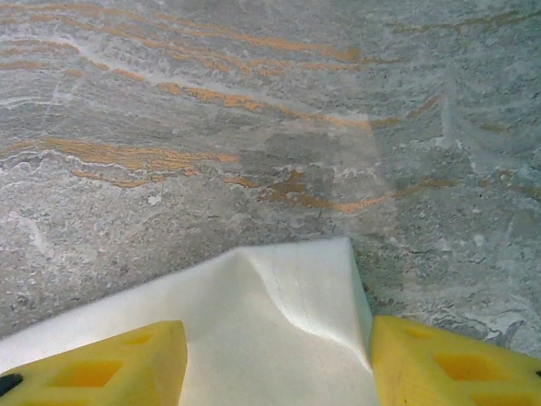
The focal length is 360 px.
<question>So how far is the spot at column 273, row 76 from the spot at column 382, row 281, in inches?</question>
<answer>2.7 in</answer>
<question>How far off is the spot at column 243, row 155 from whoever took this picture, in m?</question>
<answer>0.106 m</answer>
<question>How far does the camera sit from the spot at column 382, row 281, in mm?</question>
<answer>108 mm</answer>
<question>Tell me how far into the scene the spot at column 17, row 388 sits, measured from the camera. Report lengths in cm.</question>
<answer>6.3 cm</answer>
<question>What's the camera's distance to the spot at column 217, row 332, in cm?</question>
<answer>10.9 cm</answer>
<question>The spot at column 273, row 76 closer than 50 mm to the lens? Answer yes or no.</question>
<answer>no</answer>
